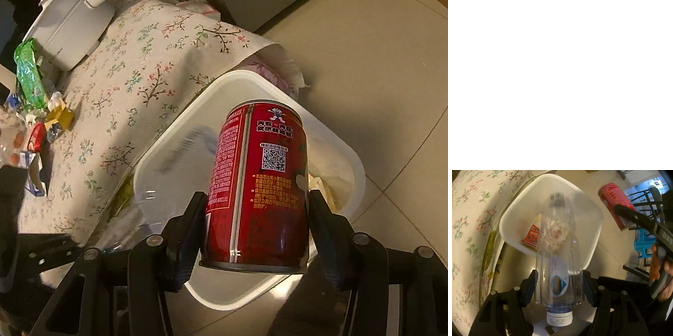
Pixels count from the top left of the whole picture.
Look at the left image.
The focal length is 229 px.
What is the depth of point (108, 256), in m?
0.064
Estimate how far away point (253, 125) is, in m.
0.108
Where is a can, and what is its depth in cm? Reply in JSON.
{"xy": [260, 188], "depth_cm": 9.2}
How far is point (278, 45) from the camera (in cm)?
30.7
